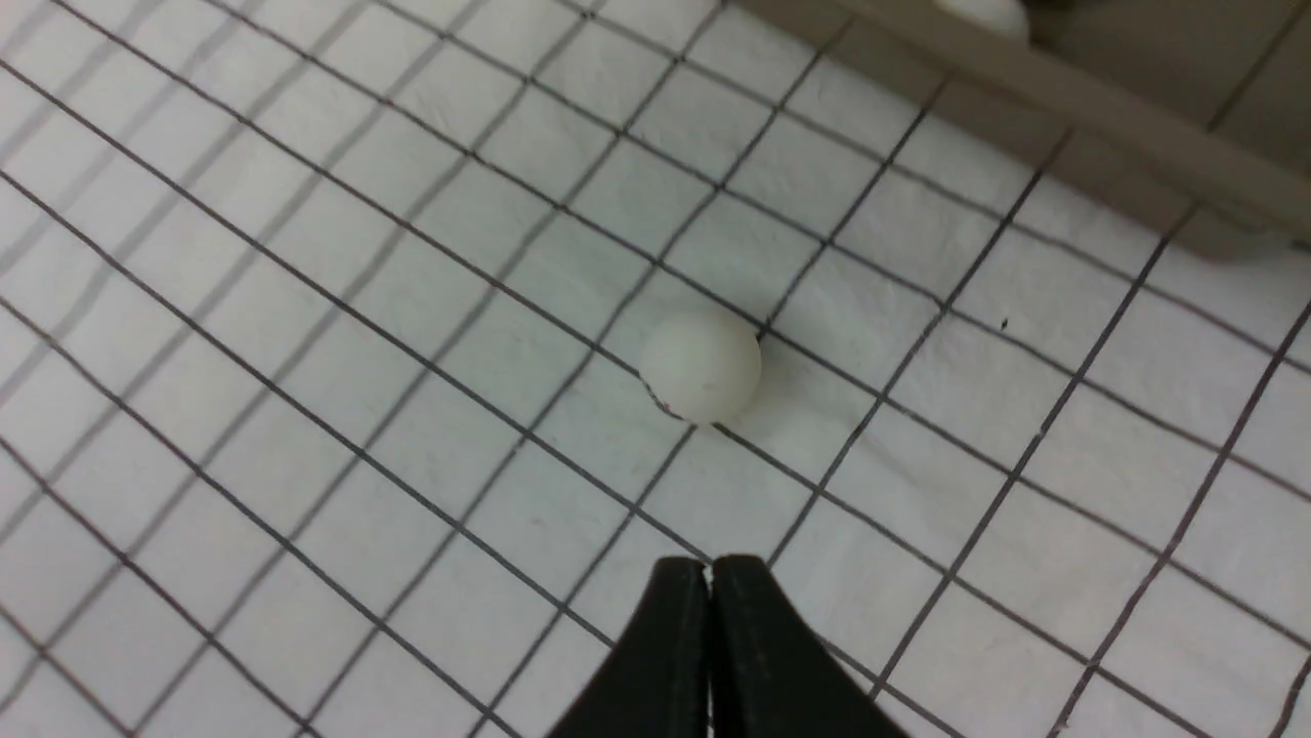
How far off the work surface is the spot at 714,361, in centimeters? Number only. 2.6
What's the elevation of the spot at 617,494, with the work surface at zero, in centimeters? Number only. 0.0
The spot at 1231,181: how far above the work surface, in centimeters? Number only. 1.8
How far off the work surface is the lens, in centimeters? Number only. 32.4
